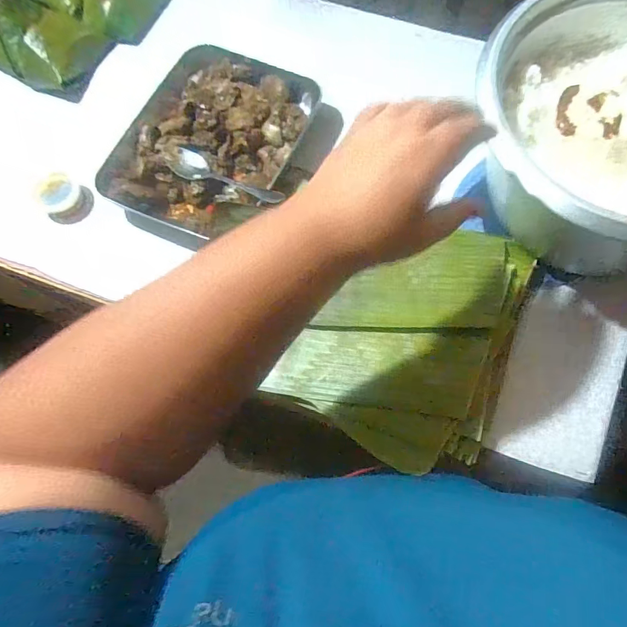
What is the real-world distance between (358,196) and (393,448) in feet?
0.774

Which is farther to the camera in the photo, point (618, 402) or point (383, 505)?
point (618, 402)

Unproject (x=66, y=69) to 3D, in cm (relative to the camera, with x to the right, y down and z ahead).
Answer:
(-30.8, -30.7, 66.6)

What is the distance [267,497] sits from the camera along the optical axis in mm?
245

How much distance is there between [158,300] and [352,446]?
8.75 inches

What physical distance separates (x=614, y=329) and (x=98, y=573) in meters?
0.502

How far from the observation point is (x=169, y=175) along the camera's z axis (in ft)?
1.923

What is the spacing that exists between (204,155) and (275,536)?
0.497 meters

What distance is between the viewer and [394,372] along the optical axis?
424 mm

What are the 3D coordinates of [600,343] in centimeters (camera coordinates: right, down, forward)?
(31.9, 3.3, 42.0)

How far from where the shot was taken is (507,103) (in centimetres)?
42.5

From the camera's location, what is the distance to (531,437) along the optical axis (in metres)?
0.400

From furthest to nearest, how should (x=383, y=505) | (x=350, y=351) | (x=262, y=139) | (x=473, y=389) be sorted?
(x=262, y=139), (x=350, y=351), (x=473, y=389), (x=383, y=505)

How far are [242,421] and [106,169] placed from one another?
420mm

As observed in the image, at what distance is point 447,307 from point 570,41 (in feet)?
1.036

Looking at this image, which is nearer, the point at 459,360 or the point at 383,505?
the point at 383,505

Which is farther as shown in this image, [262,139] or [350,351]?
[262,139]

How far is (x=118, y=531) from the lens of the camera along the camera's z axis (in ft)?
0.773

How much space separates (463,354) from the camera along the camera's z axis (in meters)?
0.409

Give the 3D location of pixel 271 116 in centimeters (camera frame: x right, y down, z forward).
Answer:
(-4.3, -23.5, 57.4)

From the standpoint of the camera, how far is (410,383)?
1.359 ft

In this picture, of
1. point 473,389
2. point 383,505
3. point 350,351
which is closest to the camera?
point 383,505

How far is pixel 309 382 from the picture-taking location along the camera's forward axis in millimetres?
440
